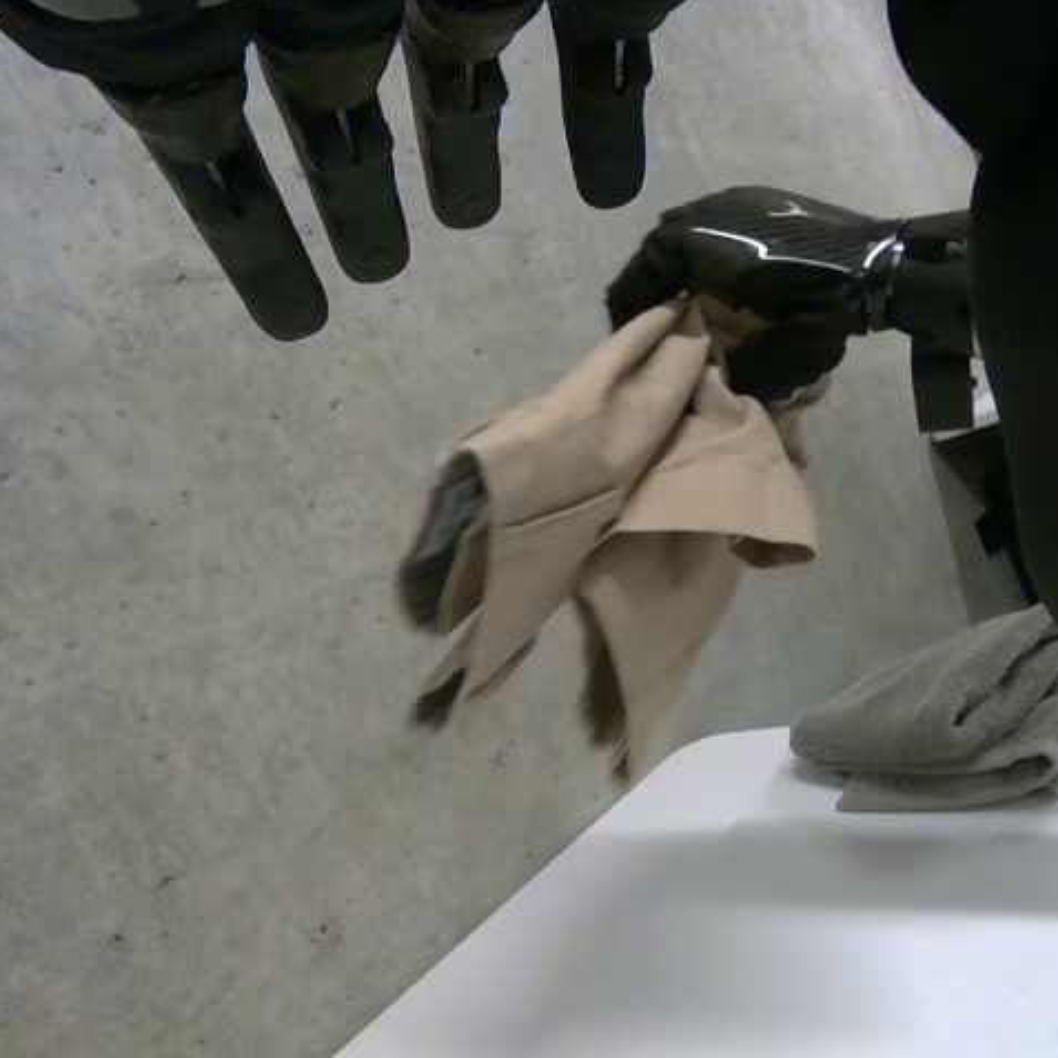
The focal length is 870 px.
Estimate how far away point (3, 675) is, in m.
0.519
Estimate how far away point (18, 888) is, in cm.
49.9
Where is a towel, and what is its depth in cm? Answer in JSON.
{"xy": [997, 715], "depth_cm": 57.0}
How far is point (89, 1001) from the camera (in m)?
0.511
